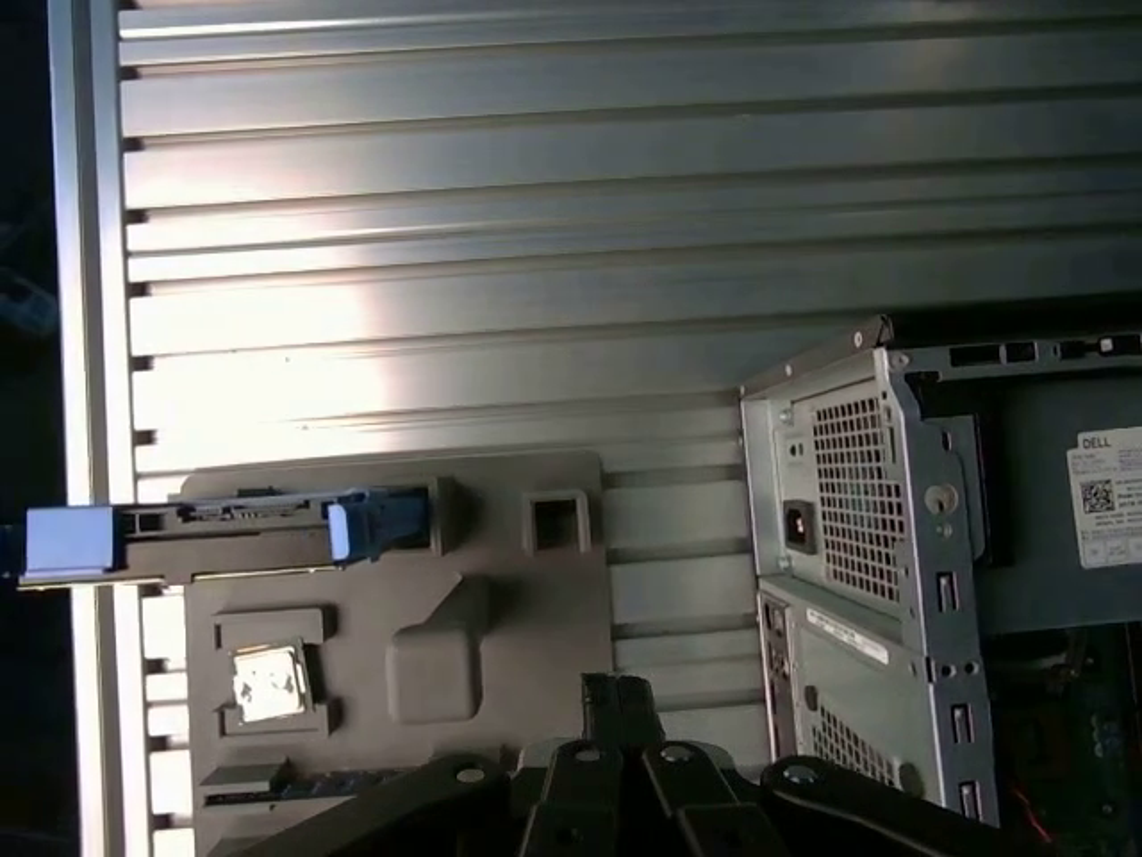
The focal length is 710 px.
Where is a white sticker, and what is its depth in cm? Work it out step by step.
Pixel: (1103, 465)
Edges: (1104, 431), (1104, 566)
Size in pixels = 566 − 431 = 135 px
Real size ≈ 4.3 cm
Distance = focal length × real size ÷ size in pixels = 710 × 4.3 ÷ 135 = 22.6 cm
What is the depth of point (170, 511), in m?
0.217
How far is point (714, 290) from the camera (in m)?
0.382
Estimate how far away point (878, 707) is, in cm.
23.5
